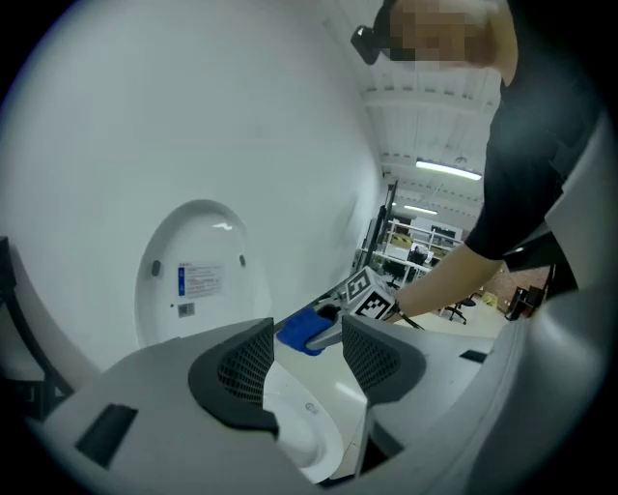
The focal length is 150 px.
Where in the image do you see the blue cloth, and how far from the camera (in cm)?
[303,331], 28.6 cm

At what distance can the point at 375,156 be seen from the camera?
9.132 ft

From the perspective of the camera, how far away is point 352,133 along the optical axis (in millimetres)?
1578

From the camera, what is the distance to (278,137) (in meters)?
0.717

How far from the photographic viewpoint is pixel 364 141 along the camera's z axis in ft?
6.517

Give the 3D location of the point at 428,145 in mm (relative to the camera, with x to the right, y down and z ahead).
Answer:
(2509, -2153, 2227)

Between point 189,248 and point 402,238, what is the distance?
3.473 meters

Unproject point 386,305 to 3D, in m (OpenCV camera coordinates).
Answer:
(0.142, 0.111, 0.243)

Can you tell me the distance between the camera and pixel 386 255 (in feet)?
9.640

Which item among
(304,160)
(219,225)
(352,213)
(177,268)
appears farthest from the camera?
(352,213)

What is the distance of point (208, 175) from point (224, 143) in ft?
0.520

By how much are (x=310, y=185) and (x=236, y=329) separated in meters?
1.145

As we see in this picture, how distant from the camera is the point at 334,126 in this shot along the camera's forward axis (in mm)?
1189

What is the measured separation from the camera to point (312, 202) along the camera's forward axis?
1171 mm

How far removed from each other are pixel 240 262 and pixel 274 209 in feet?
1.439

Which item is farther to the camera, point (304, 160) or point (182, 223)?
point (304, 160)

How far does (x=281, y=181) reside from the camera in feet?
2.731

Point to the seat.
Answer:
(299, 425)

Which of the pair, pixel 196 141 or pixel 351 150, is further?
pixel 351 150
